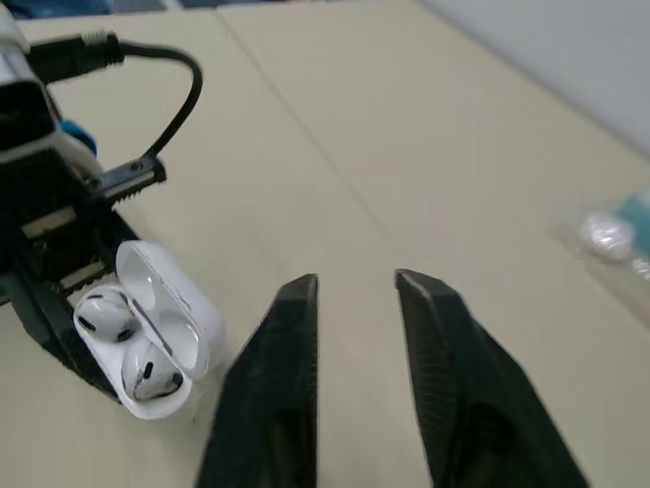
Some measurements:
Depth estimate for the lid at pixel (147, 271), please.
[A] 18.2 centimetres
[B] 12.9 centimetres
B

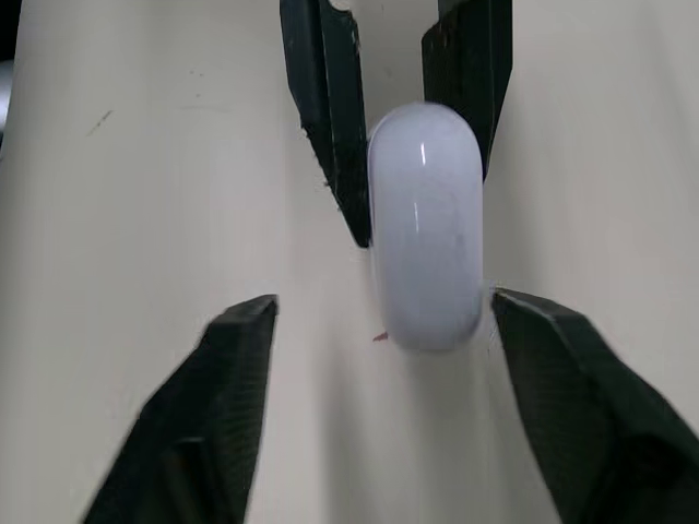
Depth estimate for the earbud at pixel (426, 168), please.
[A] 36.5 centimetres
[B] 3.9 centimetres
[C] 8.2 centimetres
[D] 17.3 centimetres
C

